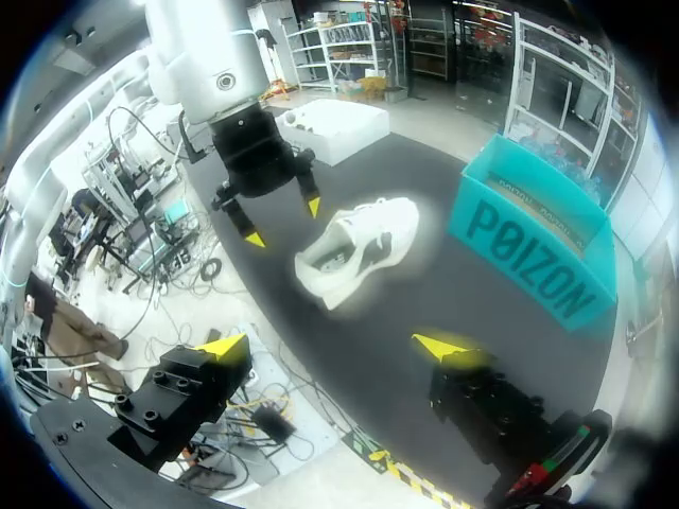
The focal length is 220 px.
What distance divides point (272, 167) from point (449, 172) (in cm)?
56.1

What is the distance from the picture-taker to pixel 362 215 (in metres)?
0.364

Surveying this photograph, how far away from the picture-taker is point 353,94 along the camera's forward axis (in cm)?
259.3

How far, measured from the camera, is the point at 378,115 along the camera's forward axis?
633 mm

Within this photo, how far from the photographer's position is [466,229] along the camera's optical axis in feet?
1.297

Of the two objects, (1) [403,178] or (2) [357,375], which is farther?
(1) [403,178]

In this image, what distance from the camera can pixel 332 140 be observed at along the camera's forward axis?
0.584 metres

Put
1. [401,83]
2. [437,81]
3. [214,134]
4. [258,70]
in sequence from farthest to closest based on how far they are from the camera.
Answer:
1. [437,81]
2. [401,83]
3. [214,134]
4. [258,70]

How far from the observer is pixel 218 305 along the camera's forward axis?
132.6cm

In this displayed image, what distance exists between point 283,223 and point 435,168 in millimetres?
463

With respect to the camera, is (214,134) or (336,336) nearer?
(214,134)

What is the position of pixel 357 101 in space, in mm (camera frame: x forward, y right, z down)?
(2704, 366, -2287)

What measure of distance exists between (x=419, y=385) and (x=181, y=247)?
202.3cm

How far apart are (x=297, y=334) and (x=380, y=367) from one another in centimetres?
15.7

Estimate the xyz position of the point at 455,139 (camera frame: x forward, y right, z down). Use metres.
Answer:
(2.021, 1.413, -1.344)

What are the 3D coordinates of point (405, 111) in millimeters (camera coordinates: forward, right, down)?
(2549, 1037, -2041)

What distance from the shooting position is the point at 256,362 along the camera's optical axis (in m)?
0.988

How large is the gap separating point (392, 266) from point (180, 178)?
3.378 m

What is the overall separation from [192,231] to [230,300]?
848mm

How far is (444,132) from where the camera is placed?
213.0 cm

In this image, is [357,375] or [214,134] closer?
[214,134]

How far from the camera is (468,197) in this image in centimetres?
34.6

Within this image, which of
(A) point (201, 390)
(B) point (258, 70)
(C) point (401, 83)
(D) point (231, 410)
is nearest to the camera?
(A) point (201, 390)
